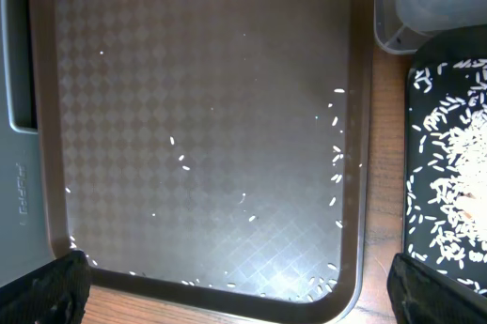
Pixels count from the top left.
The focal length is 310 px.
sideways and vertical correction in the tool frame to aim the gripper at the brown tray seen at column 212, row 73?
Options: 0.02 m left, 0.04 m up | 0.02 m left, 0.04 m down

0.02 m left, 0.04 m up

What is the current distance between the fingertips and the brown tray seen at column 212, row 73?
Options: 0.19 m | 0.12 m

0.19 m

